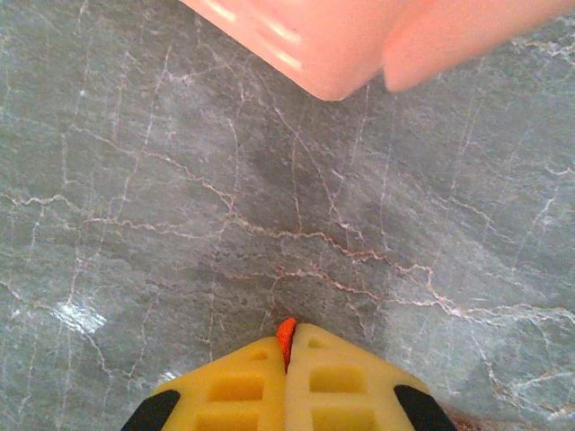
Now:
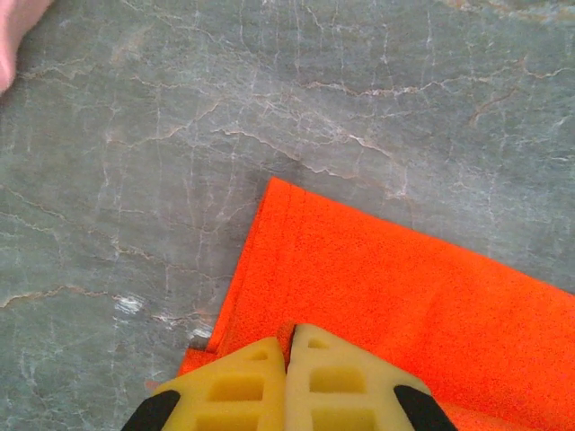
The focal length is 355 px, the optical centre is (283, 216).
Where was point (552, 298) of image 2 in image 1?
out of view
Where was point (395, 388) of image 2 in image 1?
on the gripper
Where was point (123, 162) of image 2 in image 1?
out of view
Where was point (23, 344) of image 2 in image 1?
out of view
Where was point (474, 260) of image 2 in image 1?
out of view
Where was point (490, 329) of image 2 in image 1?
out of view
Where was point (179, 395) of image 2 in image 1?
on the gripper
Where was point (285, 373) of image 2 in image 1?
on the gripper
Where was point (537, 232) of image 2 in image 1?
out of view
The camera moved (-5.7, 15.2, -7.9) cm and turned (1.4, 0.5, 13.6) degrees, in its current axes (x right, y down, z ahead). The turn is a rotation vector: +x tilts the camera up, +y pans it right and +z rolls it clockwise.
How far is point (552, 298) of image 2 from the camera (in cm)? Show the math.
Match in image 1: out of view, so can't triangulate
Depth ≈ 18.8 cm
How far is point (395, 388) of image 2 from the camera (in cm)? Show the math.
Match in image 1: it moves with the camera, so can't triangulate
Depth ≈ 6.3 cm
